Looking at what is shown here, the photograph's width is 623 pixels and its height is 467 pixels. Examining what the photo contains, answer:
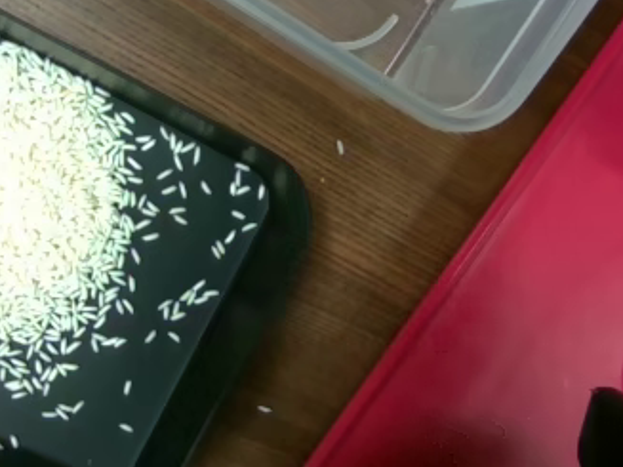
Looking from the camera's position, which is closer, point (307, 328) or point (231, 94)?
point (231, 94)

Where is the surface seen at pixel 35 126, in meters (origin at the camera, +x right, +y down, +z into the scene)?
(-0.107, -0.041, 0.232)

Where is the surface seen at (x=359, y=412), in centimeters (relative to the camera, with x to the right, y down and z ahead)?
(2.0, 7.8, 27.6)

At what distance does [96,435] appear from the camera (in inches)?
10.29

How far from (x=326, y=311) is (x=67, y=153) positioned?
0.411 ft

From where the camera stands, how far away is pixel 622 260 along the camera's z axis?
0.29m

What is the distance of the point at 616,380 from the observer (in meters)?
0.30

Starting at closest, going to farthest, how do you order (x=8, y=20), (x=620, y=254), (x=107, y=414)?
(x=8, y=20), (x=107, y=414), (x=620, y=254)

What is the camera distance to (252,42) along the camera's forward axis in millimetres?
244

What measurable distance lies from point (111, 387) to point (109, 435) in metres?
0.02

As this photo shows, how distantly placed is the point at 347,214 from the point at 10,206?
136mm

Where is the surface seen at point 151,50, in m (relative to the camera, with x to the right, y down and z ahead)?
(-0.063, -0.072, 0.238)

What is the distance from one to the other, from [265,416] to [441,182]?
0.419 ft

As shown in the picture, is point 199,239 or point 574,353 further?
point 574,353

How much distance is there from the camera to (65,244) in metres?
0.24

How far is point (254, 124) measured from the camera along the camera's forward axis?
0.25m

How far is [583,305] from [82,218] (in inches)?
8.80

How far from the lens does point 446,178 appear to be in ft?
0.88

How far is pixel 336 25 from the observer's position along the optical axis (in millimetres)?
247

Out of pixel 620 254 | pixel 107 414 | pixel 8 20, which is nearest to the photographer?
pixel 8 20

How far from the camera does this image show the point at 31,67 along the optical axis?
22.8 cm

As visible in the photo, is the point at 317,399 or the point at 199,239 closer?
the point at 199,239

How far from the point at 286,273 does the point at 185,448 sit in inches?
3.29
